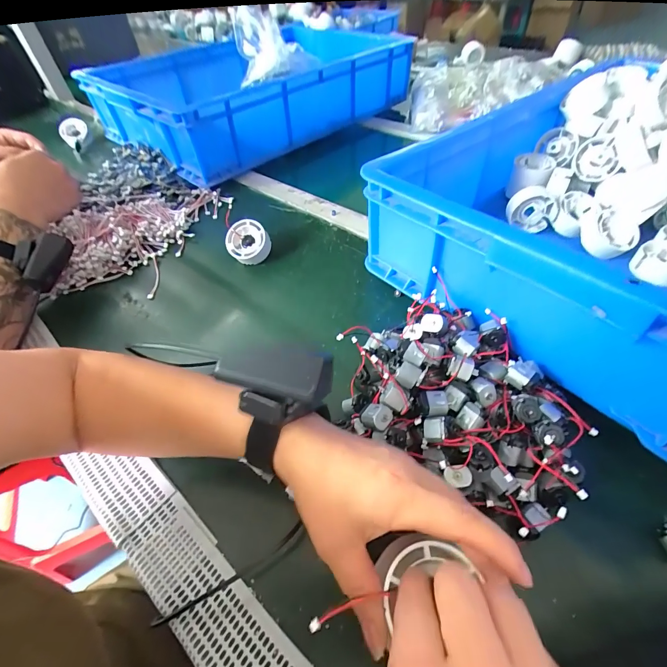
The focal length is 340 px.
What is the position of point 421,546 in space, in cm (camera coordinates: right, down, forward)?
(4.8, 11.6, 18.7)

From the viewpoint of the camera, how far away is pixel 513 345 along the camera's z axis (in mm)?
316

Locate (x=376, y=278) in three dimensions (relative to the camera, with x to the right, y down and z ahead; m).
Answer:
(0.054, -0.068, 0.428)

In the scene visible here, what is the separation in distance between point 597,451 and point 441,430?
5.63 inches

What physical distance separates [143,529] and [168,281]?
31.3cm

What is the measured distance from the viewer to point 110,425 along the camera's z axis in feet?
0.85

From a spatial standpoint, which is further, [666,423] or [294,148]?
[294,148]

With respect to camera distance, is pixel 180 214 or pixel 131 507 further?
pixel 180 214

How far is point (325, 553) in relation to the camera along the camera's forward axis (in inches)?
7.28

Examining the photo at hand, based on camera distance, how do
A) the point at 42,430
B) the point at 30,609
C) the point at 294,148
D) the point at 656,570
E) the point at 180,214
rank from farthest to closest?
1. the point at 294,148
2. the point at 180,214
3. the point at 656,570
4. the point at 42,430
5. the point at 30,609

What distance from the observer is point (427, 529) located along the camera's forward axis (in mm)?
171

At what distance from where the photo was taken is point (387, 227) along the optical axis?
360 millimetres

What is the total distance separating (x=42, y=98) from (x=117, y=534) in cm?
125.7

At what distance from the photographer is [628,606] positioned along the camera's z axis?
0.760 feet

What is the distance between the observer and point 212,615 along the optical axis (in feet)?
0.80

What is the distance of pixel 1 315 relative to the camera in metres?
0.38

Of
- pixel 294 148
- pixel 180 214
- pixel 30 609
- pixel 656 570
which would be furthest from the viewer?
pixel 294 148

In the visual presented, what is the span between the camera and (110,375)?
256mm

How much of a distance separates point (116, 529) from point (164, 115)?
548 mm

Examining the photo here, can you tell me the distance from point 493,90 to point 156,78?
30.58 inches

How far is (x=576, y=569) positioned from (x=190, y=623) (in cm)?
27.5

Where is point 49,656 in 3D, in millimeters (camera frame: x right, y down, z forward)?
(-135, 154, 164)

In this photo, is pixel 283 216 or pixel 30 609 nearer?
pixel 30 609
